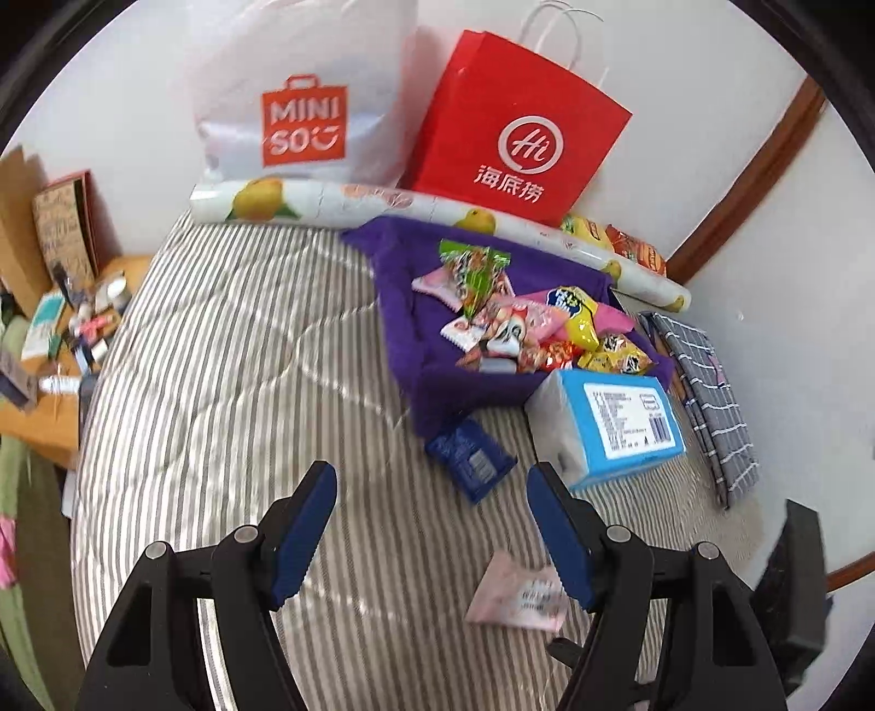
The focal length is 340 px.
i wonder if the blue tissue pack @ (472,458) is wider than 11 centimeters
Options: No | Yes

No

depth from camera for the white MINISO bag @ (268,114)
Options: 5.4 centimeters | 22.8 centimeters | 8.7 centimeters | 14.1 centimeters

22.8 centimeters

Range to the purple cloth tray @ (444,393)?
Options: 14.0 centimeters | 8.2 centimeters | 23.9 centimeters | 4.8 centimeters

23.9 centimeters

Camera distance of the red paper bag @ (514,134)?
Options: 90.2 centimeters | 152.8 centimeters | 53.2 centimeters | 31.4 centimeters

31.4 centimeters

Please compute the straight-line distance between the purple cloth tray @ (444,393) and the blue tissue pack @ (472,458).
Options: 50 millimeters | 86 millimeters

50 millimeters

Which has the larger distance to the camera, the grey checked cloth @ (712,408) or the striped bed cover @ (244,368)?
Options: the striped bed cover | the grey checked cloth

the grey checked cloth

